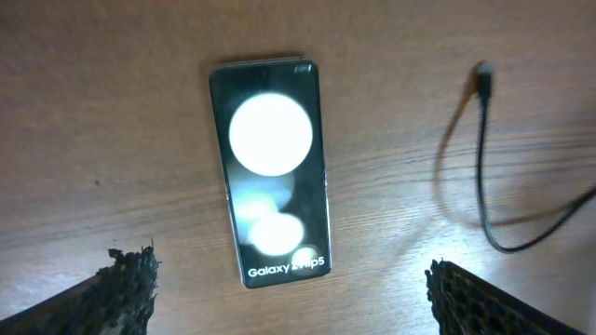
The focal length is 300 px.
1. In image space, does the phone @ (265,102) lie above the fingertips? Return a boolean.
True.
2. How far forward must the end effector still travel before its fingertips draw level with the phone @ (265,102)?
Around 12.6cm.
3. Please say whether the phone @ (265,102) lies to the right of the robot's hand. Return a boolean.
False
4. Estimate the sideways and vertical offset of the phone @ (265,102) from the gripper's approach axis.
2.1cm left and 2.3cm up.
